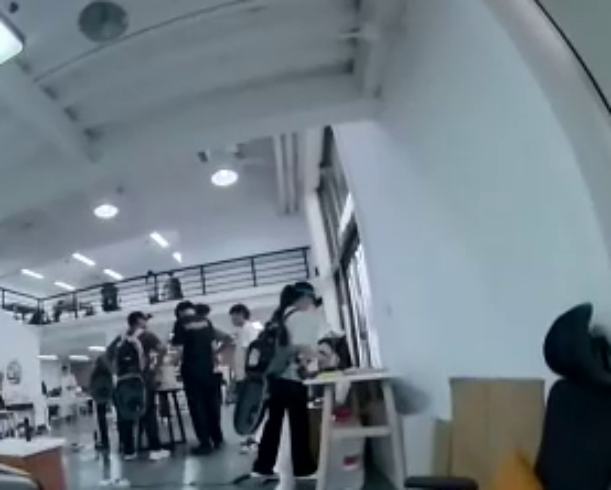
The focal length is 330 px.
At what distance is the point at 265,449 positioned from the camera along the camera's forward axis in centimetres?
215.6

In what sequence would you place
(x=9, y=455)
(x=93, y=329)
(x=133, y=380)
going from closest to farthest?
1. (x=9, y=455)
2. (x=133, y=380)
3. (x=93, y=329)

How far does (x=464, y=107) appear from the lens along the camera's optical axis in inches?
53.65

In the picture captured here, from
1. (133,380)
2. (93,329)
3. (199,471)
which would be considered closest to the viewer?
(199,471)

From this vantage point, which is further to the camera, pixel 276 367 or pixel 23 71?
pixel 276 367

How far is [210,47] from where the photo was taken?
1.881 metres

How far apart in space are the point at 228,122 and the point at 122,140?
75.5cm

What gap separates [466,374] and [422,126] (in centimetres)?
120.2

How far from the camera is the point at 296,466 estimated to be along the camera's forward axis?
7.121 ft

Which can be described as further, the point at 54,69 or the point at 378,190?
the point at 378,190

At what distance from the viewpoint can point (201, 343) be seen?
3127 millimetres

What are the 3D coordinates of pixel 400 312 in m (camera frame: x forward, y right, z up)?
(2.456, 0.698, -0.460)

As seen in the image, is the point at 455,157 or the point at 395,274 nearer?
the point at 455,157

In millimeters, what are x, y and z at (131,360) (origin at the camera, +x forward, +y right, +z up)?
(2811, -1697, -1097)

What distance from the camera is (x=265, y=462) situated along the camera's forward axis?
212.2 cm

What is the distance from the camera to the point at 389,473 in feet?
6.477

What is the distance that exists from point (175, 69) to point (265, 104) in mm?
606

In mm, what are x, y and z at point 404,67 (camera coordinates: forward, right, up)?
(1805, 543, 933)

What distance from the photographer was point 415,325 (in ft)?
7.058

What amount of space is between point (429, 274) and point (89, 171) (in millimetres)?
2317

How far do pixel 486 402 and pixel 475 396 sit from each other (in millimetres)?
87

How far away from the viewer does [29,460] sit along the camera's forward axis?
1.213m

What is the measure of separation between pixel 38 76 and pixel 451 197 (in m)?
2.282
